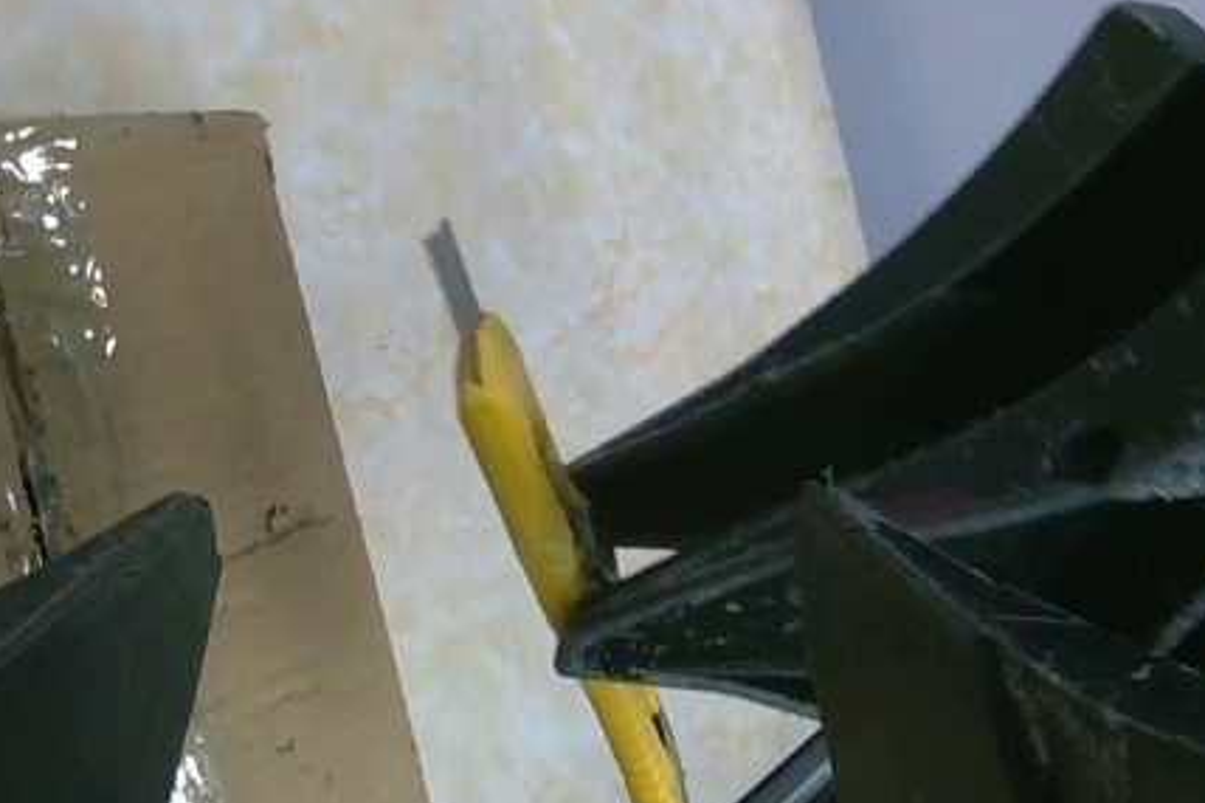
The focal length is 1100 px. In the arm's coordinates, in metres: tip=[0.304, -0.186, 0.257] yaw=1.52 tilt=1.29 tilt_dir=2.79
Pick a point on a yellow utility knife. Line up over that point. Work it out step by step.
Yellow utility knife: at (539, 500)
Spot straight below the gripper: (500, 518)
Error right in the picture ≈ 0.006 m
Error up in the picture ≈ 0.003 m
Picture right, in the arm's axes = (cos(yaw), sin(yaw)) = (cos(1.52), sin(1.52)) = (0.051, 0.999)
Picture up, in the arm's axes = (-sin(yaw), cos(yaw)) = (-0.999, 0.051)
Move = error right × picture right + error up × picture up = 0.006 × (0.051, 0.999) + 0.003 × (-0.999, 0.051) = (-0.003, 0.006) m
New position = tip + move = (0.304, -0.186) + (-0.003, 0.006) = (0.301, -0.180) m
Distance to move = √((-0.003)² + 0.006²) = 0.007 m
Already lined up (within 0.02 m)? 0.007 < 0.02, so yes
